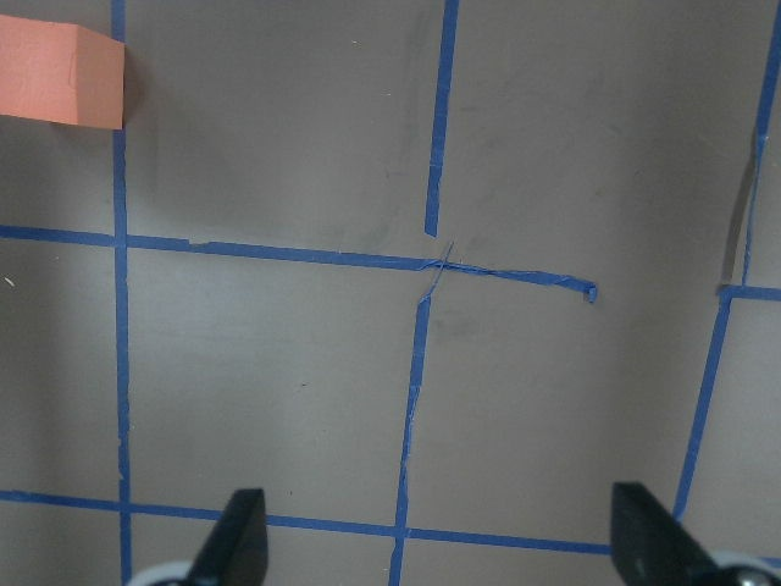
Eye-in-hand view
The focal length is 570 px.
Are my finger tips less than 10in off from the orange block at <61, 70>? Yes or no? no
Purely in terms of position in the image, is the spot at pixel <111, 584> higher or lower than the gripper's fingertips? lower
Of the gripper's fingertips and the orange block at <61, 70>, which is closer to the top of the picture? the orange block at <61, 70>
